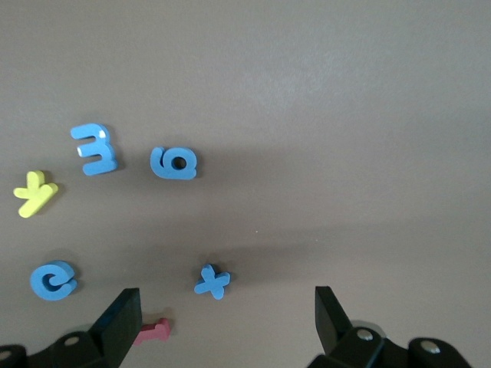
**Question:** How far away is the blue cross from the hand's fingertips? [cm] Roughly is fine. Reply in plain English.
**Answer:** Measured at the fingertips, my distance to the blue cross is 8 centimeters.

